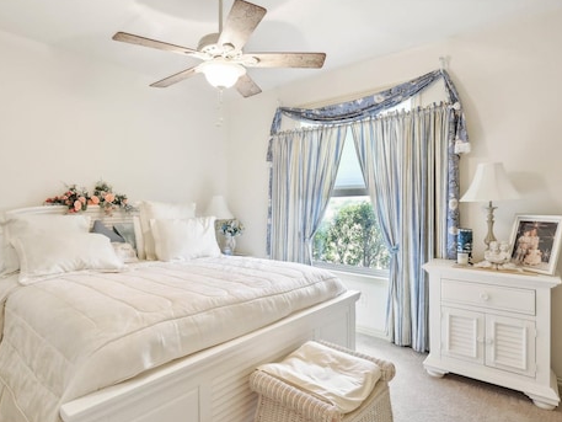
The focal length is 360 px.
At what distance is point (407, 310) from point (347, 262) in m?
0.81

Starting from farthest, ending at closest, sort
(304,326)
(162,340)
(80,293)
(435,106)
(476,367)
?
(435,106)
(476,367)
(304,326)
(80,293)
(162,340)

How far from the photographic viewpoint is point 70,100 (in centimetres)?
312

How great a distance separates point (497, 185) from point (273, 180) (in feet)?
7.23

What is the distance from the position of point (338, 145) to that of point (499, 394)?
7.87ft

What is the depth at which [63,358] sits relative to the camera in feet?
4.54

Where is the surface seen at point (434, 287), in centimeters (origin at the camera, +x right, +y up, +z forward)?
(114, -57, 285)

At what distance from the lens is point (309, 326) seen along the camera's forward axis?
228 centimetres

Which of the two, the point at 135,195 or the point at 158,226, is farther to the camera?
the point at 135,195

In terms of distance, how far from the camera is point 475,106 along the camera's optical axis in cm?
308

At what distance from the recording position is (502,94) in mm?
2972

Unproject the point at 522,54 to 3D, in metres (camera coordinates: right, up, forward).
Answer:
(1.80, 1.18, 2.91)

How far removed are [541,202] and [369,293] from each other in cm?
160

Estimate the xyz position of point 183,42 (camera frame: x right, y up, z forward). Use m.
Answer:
(-0.85, 1.46, 3.01)

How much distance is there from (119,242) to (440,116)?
293 centimetres

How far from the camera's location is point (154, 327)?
146 cm

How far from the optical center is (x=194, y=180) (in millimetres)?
4304

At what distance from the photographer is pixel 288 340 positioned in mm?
2121

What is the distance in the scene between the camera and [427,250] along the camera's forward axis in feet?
10.6

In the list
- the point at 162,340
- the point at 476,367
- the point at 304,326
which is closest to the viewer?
the point at 162,340

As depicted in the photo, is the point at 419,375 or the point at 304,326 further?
the point at 419,375

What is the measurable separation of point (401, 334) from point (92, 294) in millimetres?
2675
